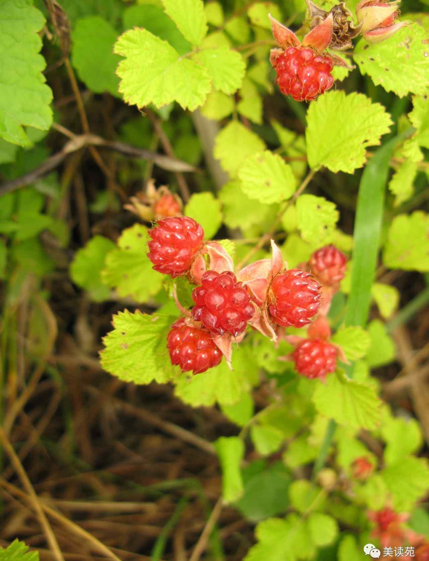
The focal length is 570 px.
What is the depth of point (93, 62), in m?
0.16
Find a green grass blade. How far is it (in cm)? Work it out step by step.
Pixel: (369, 232)
Endpoints: (354, 324), (385, 142)
Size in the image = √((385 - 354)² + (324 - 142)²) = 185 px
Real size ≈ 4.9 cm
Depth = focal length · real size / size in the image = 570 · 4.9 / 185 = 15.1 cm
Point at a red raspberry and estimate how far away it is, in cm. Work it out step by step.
Pixel: (222, 303)
Endpoints: (204, 273), (240, 333)
Size in the image = √((240 - 204)² + (333 - 273)²) = 70 px
Real size ≈ 1.3 cm
Depth = focal length · real size / size in the image = 570 · 1.3 / 70 = 10.6 cm
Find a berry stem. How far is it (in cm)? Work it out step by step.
Pixel: (277, 220)
Endpoints: (238, 269), (316, 167)
Size in the image = √((316 - 238)² + (269 - 167)²) = 128 px
Real size ≈ 3.2 cm
Depth = focal length · real size / size in the image = 570 · 3.2 / 128 = 14.2 cm
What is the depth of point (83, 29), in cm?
15.2
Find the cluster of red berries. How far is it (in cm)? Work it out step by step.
Pixel: (239, 302)
Endpoints: (155, 269), (328, 328)
Size in the image = √((328 - 155)² + (328 - 269)²) = 183 px
Real size ≈ 3.5 cm
Depth = focal length · real size / size in the image = 570 · 3.5 / 183 = 10.9 cm
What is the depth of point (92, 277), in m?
0.19
